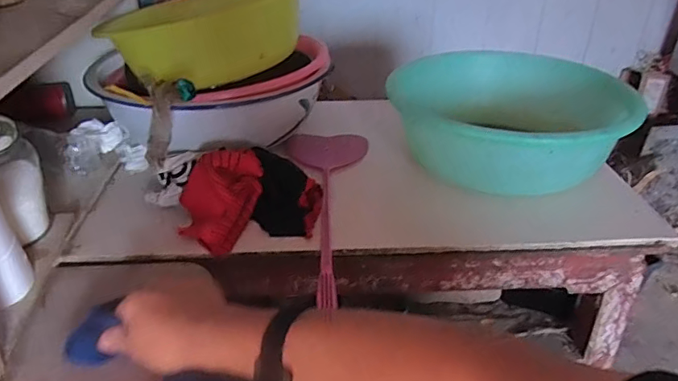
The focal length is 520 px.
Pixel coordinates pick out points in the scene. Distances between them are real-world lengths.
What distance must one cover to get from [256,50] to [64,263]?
14.82 inches

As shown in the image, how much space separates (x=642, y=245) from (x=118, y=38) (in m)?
0.765

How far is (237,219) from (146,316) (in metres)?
0.228

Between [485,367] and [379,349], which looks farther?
[379,349]

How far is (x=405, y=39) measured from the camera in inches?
70.97

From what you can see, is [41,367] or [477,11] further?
[477,11]

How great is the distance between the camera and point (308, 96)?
83.0 centimetres

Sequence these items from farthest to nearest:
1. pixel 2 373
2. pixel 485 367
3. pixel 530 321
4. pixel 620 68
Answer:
pixel 620 68 → pixel 530 321 → pixel 2 373 → pixel 485 367

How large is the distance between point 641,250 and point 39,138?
0.909 metres

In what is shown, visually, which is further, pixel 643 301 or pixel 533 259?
pixel 643 301

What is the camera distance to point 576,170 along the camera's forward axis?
0.714 meters

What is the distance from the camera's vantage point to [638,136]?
172.4cm

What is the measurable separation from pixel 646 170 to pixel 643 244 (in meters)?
1.192

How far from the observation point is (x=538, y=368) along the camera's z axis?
0.273m

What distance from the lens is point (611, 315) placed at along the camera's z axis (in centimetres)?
75.5

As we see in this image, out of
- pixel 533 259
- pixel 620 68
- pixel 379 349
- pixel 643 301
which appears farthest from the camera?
pixel 620 68

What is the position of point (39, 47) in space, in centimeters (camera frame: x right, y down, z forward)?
(-34.6, -16.6, 60.2)

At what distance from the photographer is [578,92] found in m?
0.865

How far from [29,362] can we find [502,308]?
70.8 cm

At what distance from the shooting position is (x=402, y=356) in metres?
0.335

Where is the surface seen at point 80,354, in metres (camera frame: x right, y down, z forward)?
(-0.254, 0.161, 0.512)

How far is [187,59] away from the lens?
727 millimetres

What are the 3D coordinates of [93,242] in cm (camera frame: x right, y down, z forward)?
(-31.3, 6.6, 66.2)
